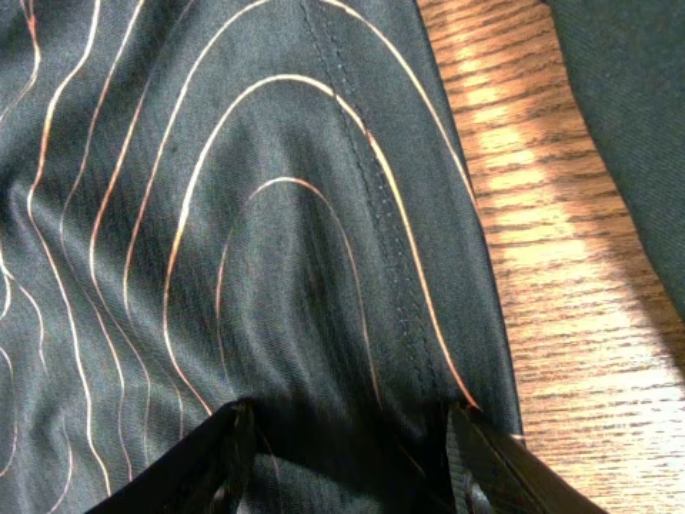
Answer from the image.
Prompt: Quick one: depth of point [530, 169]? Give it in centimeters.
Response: 8.7 cm

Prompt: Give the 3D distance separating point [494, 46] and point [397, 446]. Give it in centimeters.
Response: 8.3 cm

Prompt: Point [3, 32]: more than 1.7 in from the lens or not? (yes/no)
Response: Yes

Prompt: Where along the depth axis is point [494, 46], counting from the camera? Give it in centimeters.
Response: 8.4 cm

